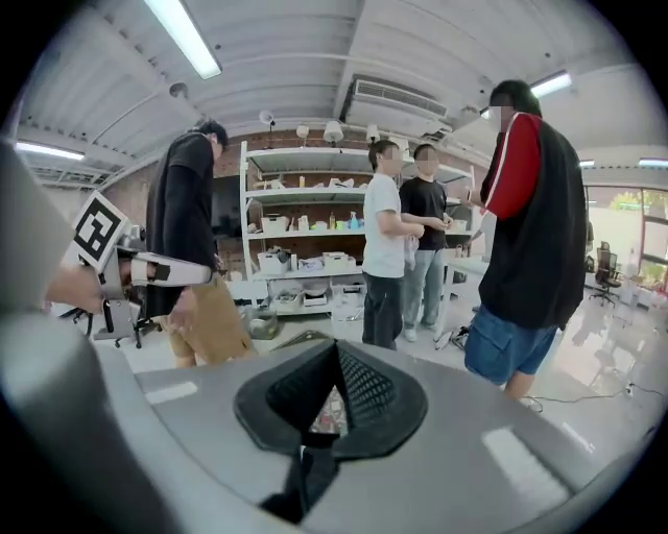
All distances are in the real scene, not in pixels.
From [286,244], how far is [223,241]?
0.922 metres

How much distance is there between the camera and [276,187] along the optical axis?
1.428m

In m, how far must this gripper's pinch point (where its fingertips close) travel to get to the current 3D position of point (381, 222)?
0.750

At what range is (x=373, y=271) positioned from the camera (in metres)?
0.901

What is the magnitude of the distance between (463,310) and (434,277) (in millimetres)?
975

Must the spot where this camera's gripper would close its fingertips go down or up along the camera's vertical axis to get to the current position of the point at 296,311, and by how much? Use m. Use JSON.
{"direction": "down", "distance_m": 0.490}

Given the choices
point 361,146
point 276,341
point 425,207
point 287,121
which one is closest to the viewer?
point 425,207

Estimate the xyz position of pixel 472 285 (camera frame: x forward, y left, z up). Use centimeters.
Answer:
(105.7, -113.0, -19.6)

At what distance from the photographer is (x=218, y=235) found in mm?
1524

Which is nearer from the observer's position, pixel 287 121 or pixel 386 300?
pixel 386 300

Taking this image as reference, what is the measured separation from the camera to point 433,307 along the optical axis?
1405 millimetres

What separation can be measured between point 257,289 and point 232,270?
1.559ft

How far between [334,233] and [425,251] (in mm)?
867

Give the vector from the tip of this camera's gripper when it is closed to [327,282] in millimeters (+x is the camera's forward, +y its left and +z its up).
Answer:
(1918, 111, -212)

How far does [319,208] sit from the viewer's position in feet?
6.674

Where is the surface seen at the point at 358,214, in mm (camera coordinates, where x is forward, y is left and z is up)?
(2127, -310, 664)

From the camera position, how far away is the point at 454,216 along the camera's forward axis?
212.6 cm

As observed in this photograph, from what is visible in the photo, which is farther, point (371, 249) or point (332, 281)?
point (332, 281)

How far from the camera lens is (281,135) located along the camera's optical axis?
1.768 metres

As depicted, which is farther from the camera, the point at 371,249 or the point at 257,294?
the point at 257,294

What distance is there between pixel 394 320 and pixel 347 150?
158.7cm

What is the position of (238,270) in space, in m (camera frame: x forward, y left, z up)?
(2.050, 1.412, -0.128)

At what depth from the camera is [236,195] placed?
4.791 feet

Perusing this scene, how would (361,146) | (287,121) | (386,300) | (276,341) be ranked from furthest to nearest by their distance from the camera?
1. (361,146)
2. (287,121)
3. (276,341)
4. (386,300)

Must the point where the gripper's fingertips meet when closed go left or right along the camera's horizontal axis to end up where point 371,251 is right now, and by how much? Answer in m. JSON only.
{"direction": "right", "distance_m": 0.212}

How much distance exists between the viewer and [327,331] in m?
1.547

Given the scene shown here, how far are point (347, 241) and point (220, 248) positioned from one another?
182.1 cm
